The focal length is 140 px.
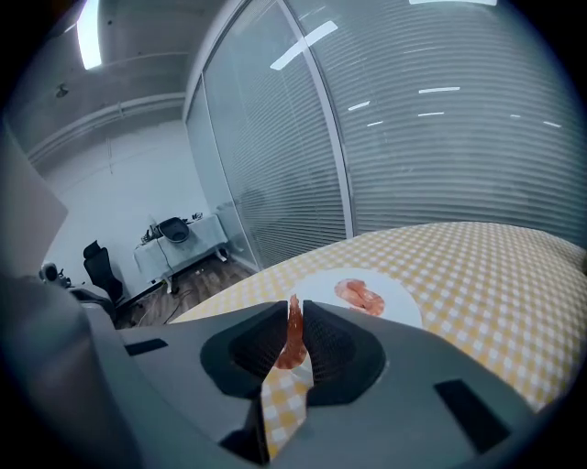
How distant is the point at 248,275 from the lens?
5.294 feet

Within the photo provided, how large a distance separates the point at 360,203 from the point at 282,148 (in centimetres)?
47.2

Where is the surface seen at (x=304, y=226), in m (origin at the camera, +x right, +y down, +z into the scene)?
(0.058, -0.044, 0.770)

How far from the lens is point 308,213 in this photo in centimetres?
71.0

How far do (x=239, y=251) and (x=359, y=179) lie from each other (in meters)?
1.68

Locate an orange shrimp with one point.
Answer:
[293,338]

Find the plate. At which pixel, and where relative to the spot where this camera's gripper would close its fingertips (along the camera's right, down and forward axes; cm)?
[395,300], offset (12.0, 2.2, 2.0)

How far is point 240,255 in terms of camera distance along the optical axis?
6.013 ft

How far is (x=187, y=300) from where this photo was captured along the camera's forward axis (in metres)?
1.31

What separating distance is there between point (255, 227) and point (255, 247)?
27.4 centimetres

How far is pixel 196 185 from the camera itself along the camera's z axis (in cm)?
189.4

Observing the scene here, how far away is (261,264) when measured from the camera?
4.712ft

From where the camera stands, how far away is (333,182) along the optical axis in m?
0.55

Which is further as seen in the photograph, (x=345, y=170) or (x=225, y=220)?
(x=225, y=220)

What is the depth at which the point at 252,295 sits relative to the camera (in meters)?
0.21

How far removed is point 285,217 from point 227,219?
1054 mm

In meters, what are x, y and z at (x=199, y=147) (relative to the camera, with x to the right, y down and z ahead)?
(-1.223, -1.118, 1.408)

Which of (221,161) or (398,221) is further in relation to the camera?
(221,161)

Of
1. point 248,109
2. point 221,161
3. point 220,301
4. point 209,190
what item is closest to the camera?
point 220,301
